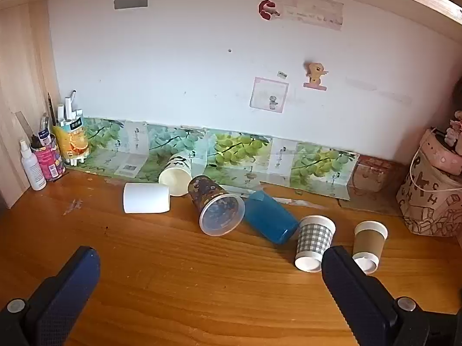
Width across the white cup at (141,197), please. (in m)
I'd say 0.060 m.
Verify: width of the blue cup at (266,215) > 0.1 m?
No
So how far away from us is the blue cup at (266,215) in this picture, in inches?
19.0 in.
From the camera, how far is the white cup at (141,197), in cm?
Maybe 51.1 cm.
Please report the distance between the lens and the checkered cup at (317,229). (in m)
About 0.437 m from the camera.
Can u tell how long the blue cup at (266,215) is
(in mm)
It measures roughly 110 mm.
